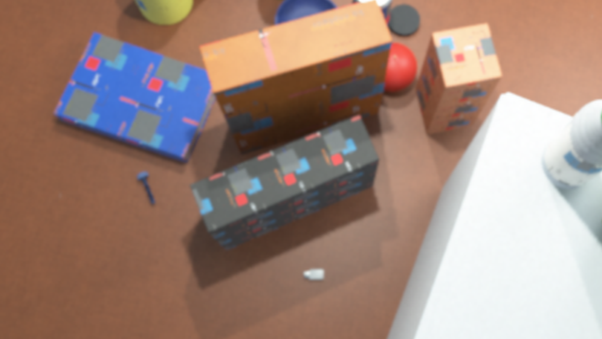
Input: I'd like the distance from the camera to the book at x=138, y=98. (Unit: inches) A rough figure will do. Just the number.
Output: 44
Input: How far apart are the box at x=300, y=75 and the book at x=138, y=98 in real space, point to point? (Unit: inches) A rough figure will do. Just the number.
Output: 13
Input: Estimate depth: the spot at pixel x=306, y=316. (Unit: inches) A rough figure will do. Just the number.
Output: 43
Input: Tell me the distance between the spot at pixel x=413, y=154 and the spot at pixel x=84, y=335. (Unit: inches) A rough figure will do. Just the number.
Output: 19
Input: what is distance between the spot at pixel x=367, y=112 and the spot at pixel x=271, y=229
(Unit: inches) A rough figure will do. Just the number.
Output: 8
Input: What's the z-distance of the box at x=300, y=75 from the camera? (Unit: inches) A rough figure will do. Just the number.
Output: 35
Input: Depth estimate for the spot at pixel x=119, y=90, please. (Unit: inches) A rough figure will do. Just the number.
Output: 44
